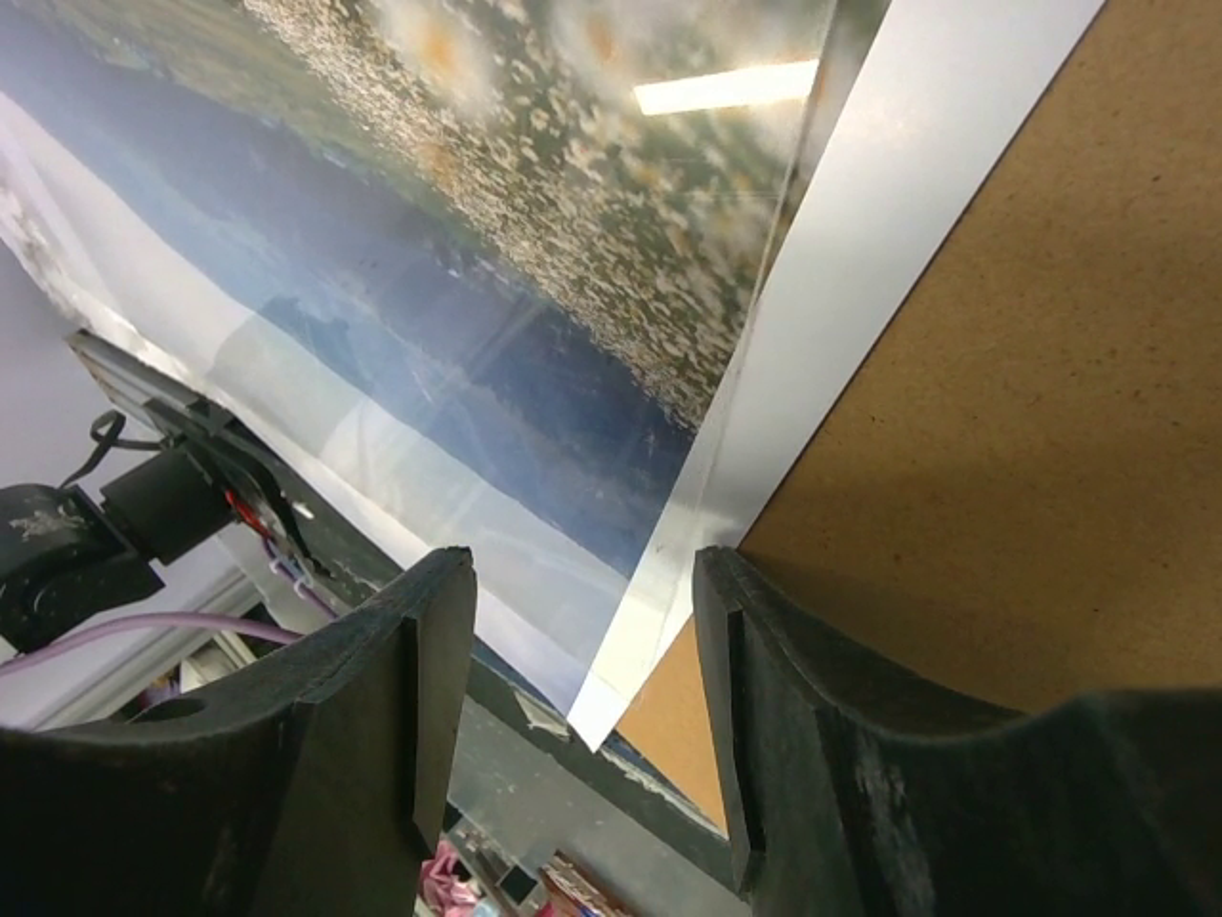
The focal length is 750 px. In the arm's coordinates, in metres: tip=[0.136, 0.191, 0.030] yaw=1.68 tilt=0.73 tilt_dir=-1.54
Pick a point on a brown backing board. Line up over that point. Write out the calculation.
Brown backing board: pixel (999, 514)
Where the gripper would land: (638, 513)
Offset right in the image ≈ 0.060 m
Offset up in the image ≈ 0.046 m
Image right, in the arm's axes = (cos(yaw), sin(yaw)) = (cos(1.68), sin(1.68)) = (-0.109, 0.994)
Image up, in the arm's axes = (-sin(yaw), cos(yaw)) = (-0.994, -0.109)
Move = offset right × image right + offset up × image up = 0.060 × (-0.109, 0.994) + 0.046 × (-0.994, -0.109) = (-0.052, 0.055) m
Goal = tip + move = (0.136, 0.191) + (-0.052, 0.055) = (0.084, 0.246) m
Distance to move = √((-0.052)² + 0.055²) = 0.076 m
Lined up to begin with (within 0.02 m)? 0.076 ≥ 0.02, so no
